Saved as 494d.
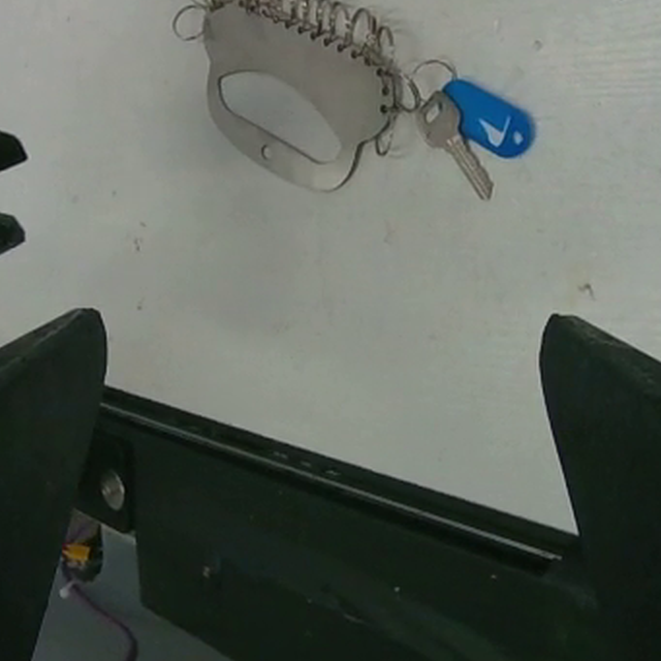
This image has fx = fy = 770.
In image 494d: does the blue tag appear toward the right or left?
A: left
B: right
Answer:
B
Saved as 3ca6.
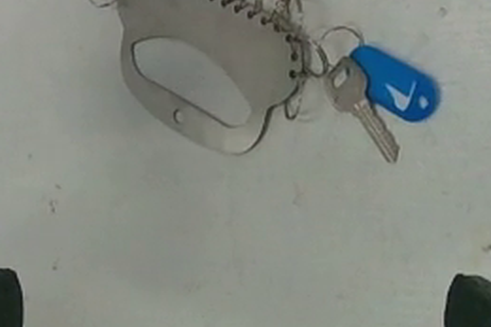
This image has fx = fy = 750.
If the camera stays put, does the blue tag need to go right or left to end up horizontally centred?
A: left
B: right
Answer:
A
